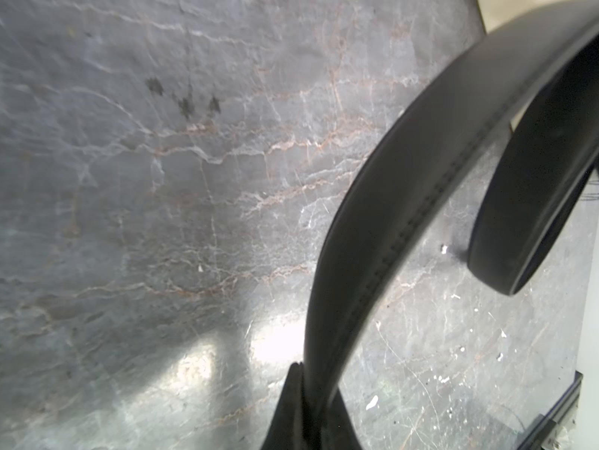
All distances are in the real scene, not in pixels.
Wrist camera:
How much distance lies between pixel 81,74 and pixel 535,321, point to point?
It comes to 20.5 in.
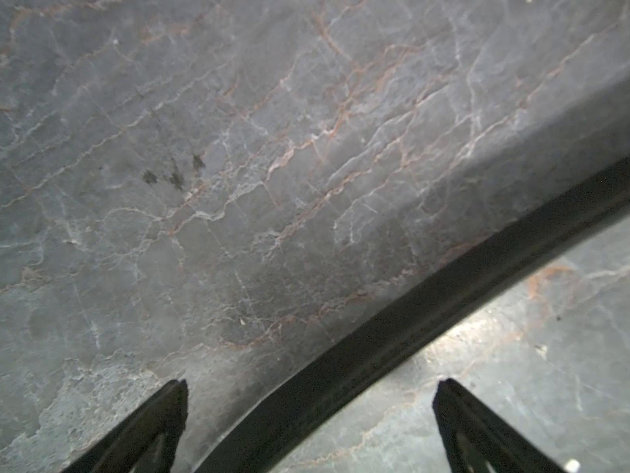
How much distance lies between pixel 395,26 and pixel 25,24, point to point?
It comes to 5.6 in.
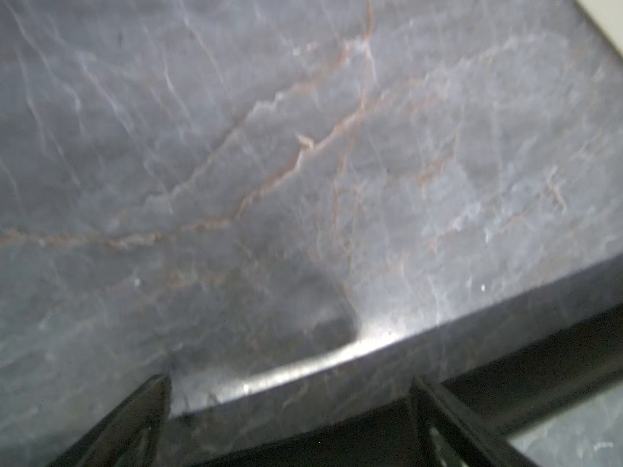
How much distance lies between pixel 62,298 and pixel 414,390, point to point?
It comes to 4.9 in.
